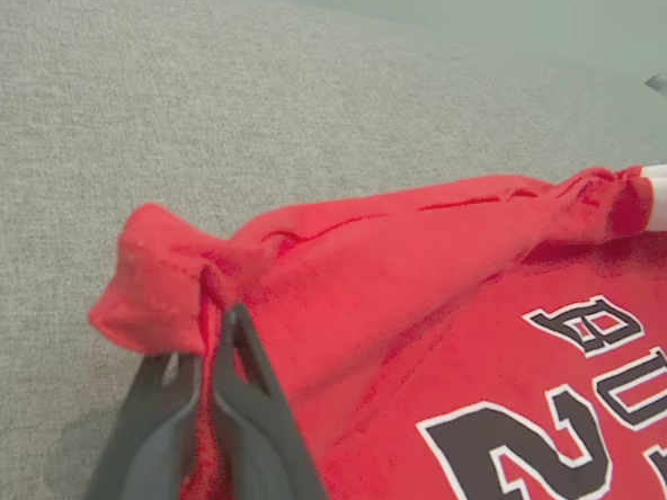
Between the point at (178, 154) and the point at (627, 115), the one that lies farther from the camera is the point at (627, 115).
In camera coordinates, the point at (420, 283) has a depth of 18.3 cm.
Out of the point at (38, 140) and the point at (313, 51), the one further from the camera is the point at (313, 51).
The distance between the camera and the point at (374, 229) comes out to 18.1 cm.
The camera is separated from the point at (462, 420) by 20.8 cm.
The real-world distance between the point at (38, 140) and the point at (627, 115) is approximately 47.0 cm.
